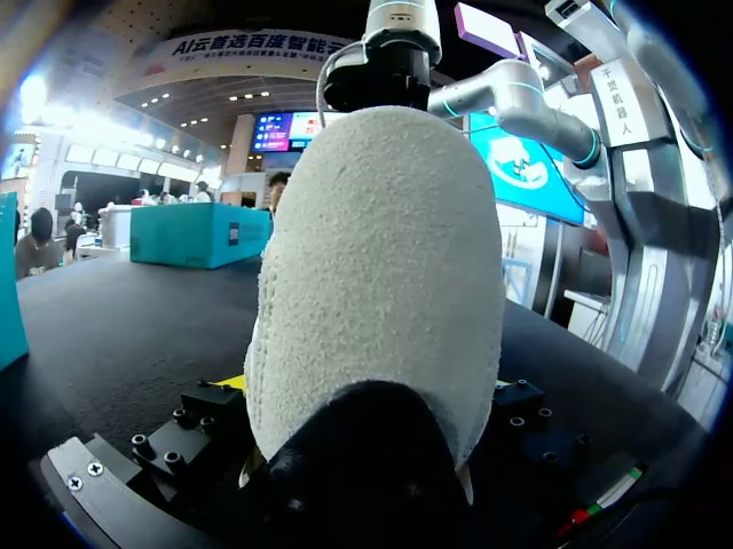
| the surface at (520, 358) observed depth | 0.205 metres. |
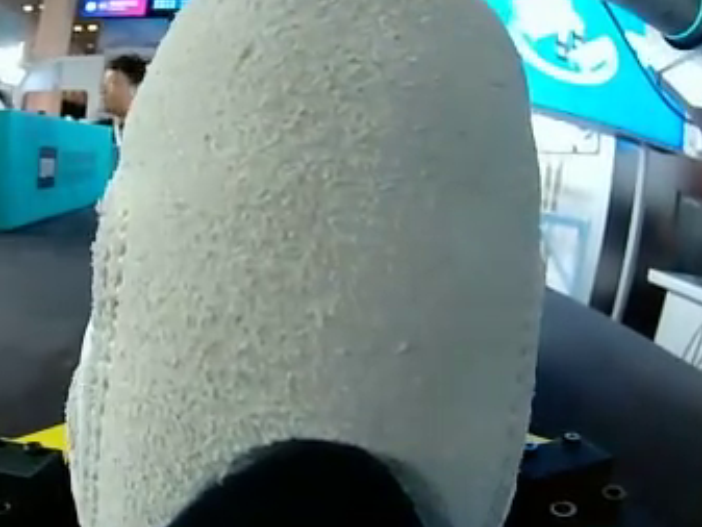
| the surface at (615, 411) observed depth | 0.210 metres. |
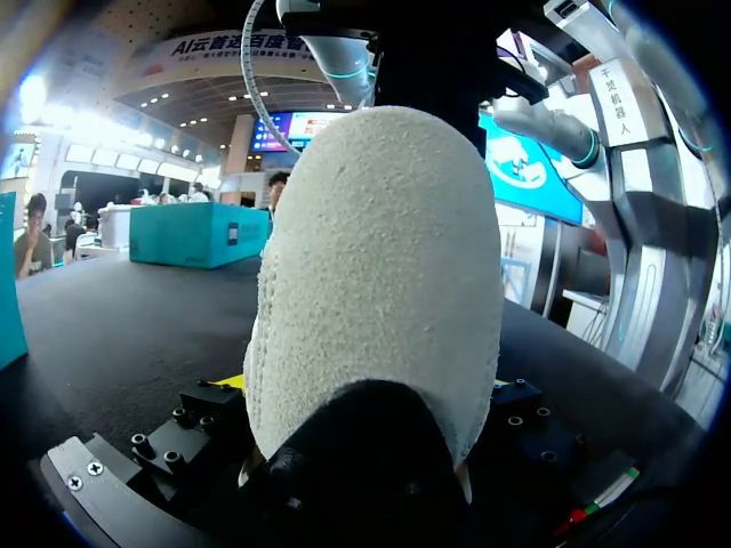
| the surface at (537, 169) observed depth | 1.292 metres. |
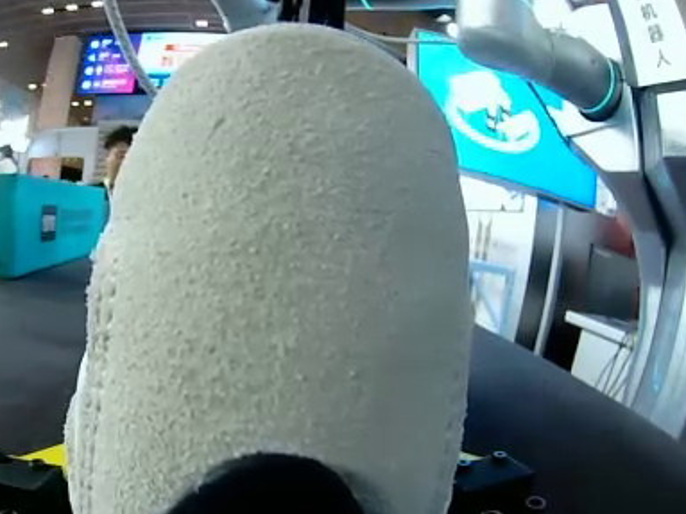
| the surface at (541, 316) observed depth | 1.940 metres. |
